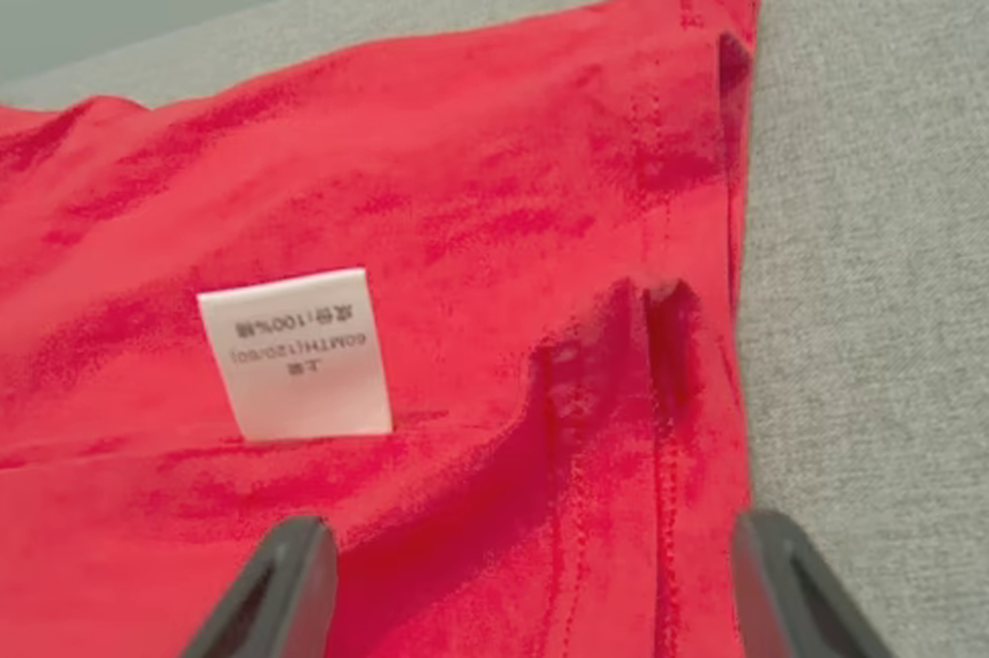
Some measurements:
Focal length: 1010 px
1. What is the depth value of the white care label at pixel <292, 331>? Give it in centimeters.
Close to 16.0 centimeters.
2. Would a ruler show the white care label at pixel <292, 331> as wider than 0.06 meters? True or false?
false
